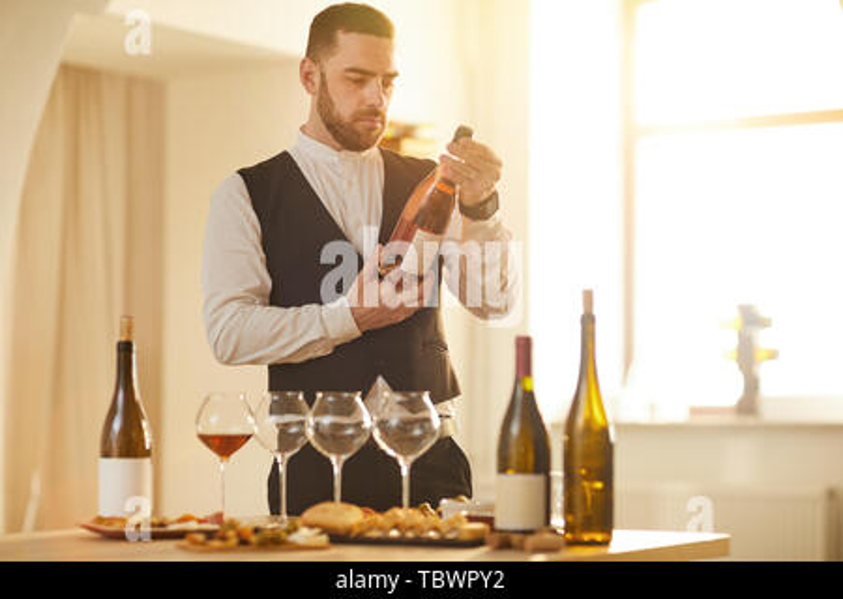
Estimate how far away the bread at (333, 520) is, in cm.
296.1
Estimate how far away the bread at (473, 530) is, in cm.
288.8
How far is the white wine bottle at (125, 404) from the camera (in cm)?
329.3
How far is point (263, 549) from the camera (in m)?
2.832
